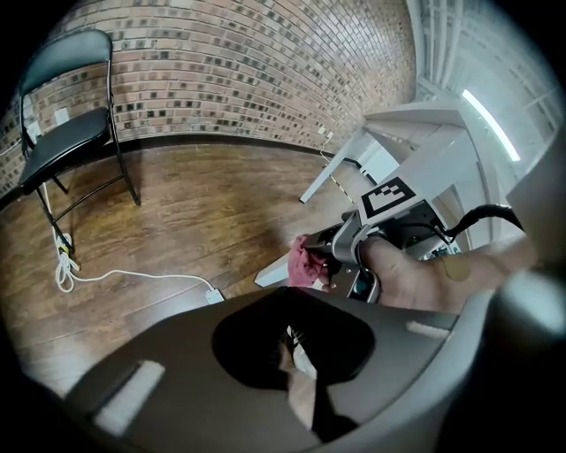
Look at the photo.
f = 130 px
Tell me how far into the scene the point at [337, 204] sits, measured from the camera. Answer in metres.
Depth: 1.410 m.
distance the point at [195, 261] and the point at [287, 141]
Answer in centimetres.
The distance is about 153.1 cm.
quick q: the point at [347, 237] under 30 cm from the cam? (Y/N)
Y.
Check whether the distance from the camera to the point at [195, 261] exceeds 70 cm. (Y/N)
N.
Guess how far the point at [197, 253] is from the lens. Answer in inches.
20.8 in from the camera.
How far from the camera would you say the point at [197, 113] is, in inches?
It's 27.0 in away.
